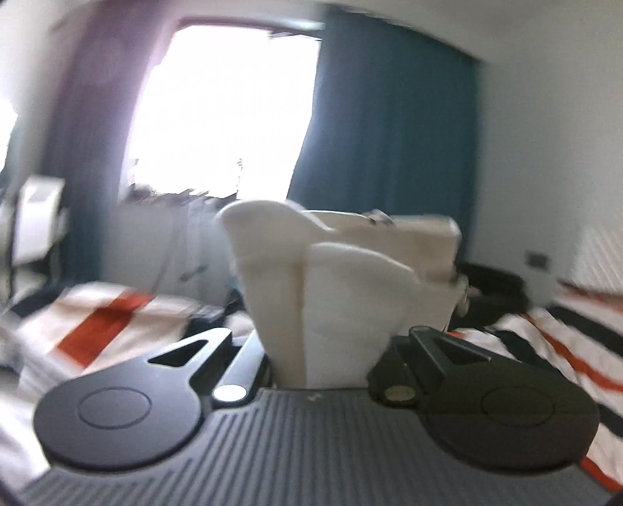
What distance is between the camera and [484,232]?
6.085 ft

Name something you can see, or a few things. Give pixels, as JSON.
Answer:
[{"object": "white trousers", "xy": [335, 288]}, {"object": "blanket", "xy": [105, 323]}]

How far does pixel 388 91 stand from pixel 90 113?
6.705ft

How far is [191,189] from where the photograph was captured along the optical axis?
1.559m

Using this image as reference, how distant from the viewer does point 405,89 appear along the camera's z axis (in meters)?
1.737

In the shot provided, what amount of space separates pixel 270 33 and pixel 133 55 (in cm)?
101.5

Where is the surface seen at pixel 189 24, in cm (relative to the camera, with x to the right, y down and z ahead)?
(-98.2, -167.5, 159.3)

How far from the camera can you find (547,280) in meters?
1.255

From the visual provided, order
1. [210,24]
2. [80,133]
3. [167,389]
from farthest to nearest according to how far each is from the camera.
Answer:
[210,24] → [80,133] → [167,389]

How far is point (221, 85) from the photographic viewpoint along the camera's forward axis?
1738 mm

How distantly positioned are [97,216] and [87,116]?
2.315 feet

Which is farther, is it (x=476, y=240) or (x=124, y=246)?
(x=476, y=240)

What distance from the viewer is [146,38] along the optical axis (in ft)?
4.580

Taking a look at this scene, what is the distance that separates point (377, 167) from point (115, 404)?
6.110 feet

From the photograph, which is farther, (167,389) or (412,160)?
(412,160)

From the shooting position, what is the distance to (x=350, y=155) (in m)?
1.735

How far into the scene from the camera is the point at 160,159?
68.37 inches

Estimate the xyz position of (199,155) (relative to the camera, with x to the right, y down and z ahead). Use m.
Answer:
(-0.715, -0.528, 1.607)
